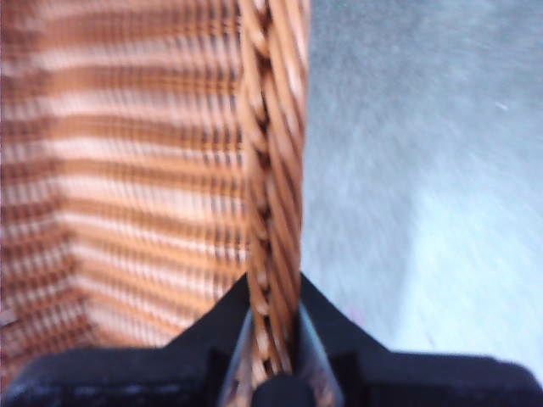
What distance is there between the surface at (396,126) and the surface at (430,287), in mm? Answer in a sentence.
Taking depth into account, the surface at (396,126) and the surface at (430,287) are 78 millimeters apart.
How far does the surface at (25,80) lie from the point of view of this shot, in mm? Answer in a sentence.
The camera sees the surface at (25,80) at a depth of 188 millimeters.
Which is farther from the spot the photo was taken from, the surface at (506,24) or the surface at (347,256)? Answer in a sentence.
Out of the surface at (506,24) and the surface at (347,256), the one further from the camera is the surface at (347,256).
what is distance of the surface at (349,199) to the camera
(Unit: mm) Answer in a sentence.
The surface at (349,199) has a depth from the camera of 178 millimeters.
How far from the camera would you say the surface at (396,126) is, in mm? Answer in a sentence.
In camera coordinates, the surface at (396,126) has a depth of 162 millimeters.
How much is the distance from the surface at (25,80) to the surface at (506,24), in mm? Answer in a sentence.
A straight line from the surface at (25,80) to the surface at (506,24) would be 213 millimeters long.
